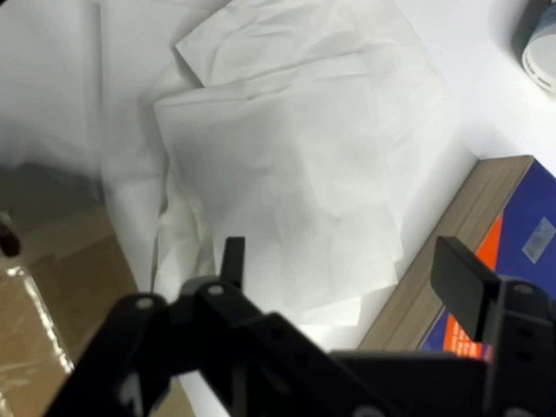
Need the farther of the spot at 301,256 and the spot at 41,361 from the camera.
The spot at 301,256, it's more distant.
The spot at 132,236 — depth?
21.7 cm or so.
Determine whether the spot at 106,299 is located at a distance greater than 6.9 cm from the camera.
yes
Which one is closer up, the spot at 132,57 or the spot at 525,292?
The spot at 525,292.
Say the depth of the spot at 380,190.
I'd estimate 26.8 cm.
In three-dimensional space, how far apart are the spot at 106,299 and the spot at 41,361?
Looks like 3.1 cm.
